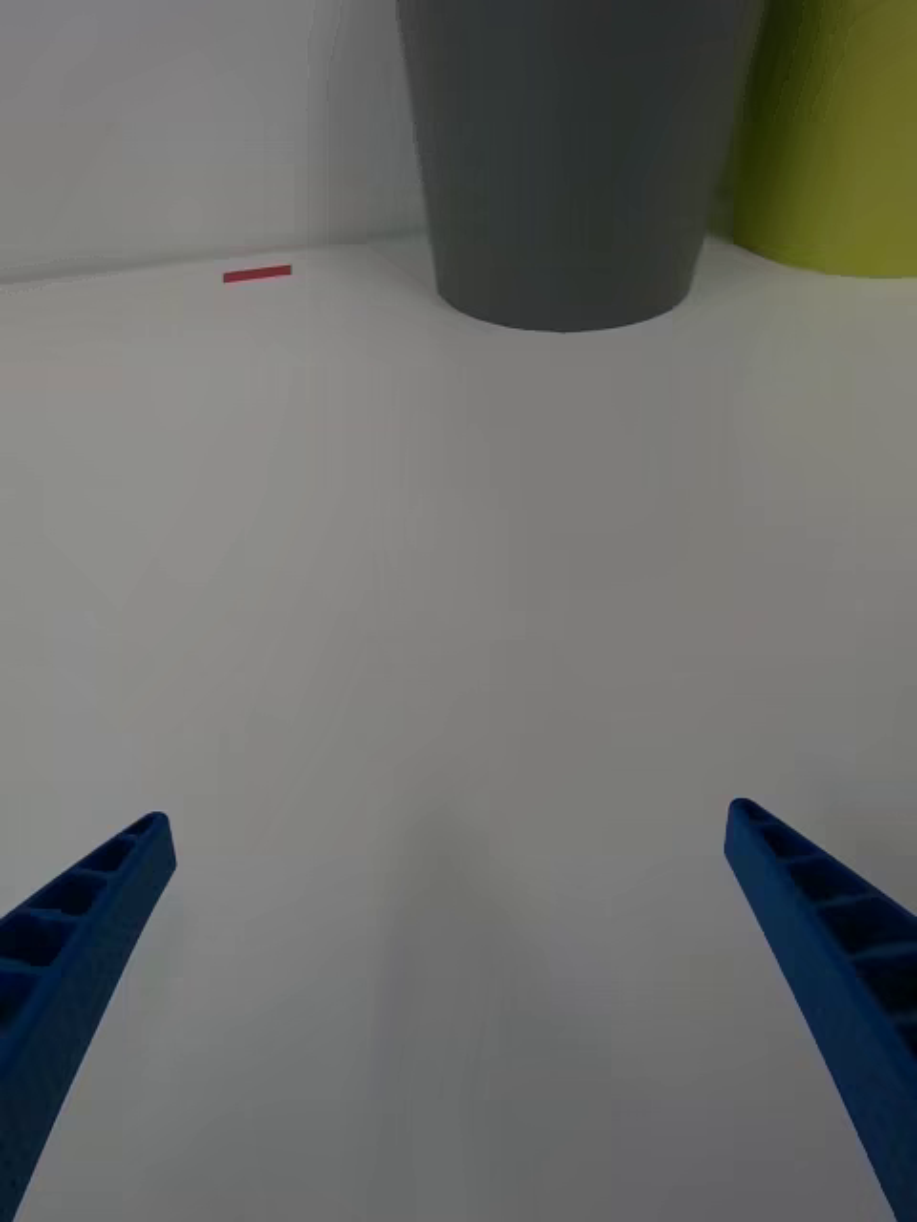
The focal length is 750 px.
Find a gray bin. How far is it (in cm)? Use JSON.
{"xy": [545, 163], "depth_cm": 35.4}
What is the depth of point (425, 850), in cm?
19.1
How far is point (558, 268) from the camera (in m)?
0.39
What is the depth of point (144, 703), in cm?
23.2
